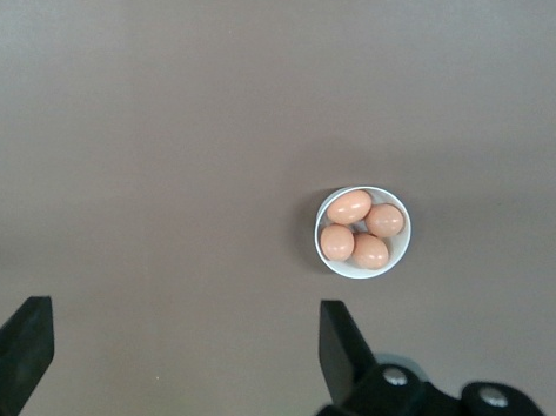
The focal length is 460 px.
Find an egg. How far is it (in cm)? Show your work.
Position in the image: (352, 206)
Opposite edges: (327, 215), (370, 201)
Size in the image = √((370 − 327)² + (215 − 201)²) = 45 px
Actual size ≈ 5.6 cm
Depth = focal length × actual size ÷ size in the image = 460 × 5.6 ÷ 45 = 57.2 cm
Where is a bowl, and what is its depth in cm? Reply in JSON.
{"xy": [396, 245], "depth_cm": 57.7}
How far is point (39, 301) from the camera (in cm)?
14.9
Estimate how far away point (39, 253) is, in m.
0.605
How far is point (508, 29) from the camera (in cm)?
56.1
